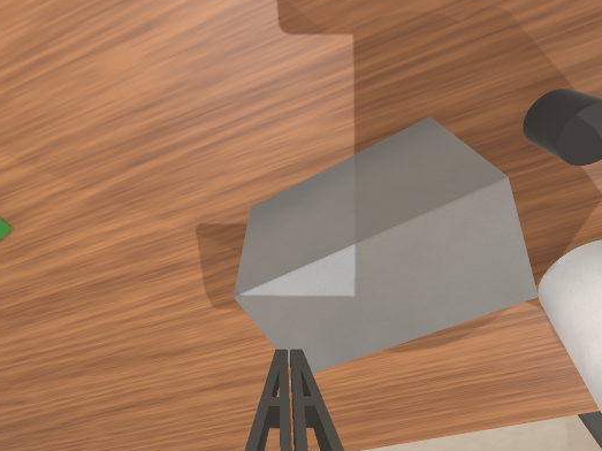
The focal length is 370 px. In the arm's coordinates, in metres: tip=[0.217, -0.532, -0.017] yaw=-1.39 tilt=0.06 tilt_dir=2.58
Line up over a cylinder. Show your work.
Cylinder: pixel (576, 125)
Where the gripper would land: (289, 303)
Gap right in the image ~ 0.121 m
Gap up in the image ~ 0.058 m
Image right, in the arm's axes = (cos(yaw), sin(yaw)) = (cos(-1.39), sin(-1.39)) = (0.180, -0.984)
Image up, in the arm's axes = (-sin(yaw), cos(yaw)) = (0.984, 0.180)
Move = gap right * image right + gap up * image up = 0.121 * (0.180, -0.984) + 0.058 * (0.984, 0.180) = (0.079, -0.109) m
Target = tip + move = (0.217, -0.532) + (0.079, -0.109) = (0.296, -0.641) m
Distance to move = sqrt(0.079**2 + (-0.109)**2) = 0.135 m
Lined up already (within 0.02 m)? 0.135 >= 0.02, so no
